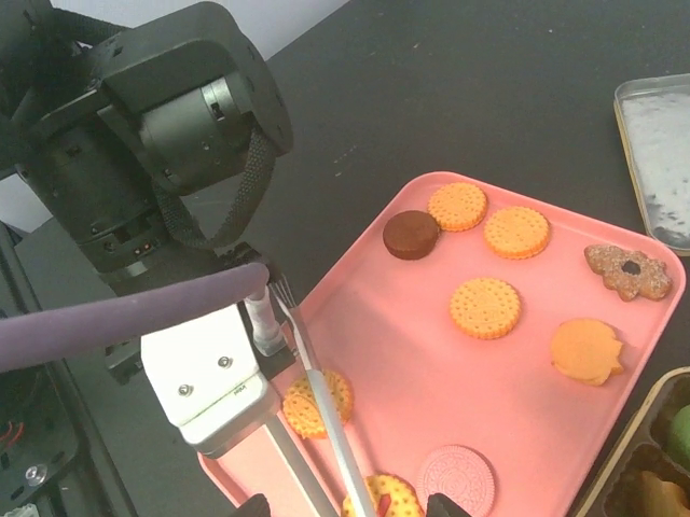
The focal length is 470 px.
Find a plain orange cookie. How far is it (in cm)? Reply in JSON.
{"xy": [585, 349], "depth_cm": 28.4}
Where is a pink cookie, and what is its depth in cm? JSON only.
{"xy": [454, 478], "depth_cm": 26.9}
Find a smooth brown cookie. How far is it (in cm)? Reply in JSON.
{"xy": [411, 233], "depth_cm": 37.6}
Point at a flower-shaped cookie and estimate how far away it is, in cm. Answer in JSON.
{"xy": [628, 273], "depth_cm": 31.6}
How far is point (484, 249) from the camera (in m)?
0.365
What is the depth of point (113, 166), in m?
0.197
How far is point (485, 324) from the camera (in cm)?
31.6
